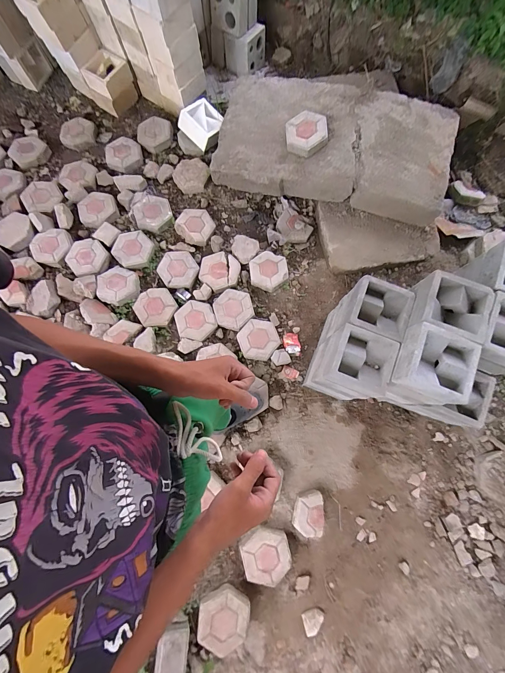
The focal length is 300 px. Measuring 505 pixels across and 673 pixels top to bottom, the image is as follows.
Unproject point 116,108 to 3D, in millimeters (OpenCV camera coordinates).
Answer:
(-824, -1377, 1789)

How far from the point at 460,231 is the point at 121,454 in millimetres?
1828

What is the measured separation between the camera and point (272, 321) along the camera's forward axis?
1.51m

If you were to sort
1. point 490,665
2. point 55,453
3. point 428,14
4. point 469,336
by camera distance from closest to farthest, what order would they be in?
1. point 55,453
2. point 469,336
3. point 490,665
4. point 428,14

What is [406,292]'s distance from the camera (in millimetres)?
1040

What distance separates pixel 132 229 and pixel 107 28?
0.94 m

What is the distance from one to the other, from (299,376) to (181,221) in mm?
1023

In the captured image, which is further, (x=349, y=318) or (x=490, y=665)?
(x=490, y=665)

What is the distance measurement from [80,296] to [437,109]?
6.469 feet

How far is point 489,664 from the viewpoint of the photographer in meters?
1.16

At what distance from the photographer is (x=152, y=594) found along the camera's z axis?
1.032 feet

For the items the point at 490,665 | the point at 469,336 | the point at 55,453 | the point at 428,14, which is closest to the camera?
the point at 55,453

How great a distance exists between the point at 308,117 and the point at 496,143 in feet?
3.52

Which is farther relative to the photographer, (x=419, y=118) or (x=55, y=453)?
(x=419, y=118)

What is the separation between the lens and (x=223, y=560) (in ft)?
4.06

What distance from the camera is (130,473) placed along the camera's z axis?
0.30m

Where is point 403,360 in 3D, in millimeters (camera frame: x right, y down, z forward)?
(484, 78, 950)

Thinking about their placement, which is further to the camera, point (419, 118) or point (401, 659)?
point (419, 118)

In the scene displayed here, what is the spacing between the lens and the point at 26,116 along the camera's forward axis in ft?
5.69

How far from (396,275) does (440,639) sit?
1.58 m

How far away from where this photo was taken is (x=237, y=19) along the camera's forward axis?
1.63 metres

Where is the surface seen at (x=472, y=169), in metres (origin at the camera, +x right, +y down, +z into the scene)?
(1.225, -0.927, 1.645)

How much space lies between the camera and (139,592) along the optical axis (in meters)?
0.27
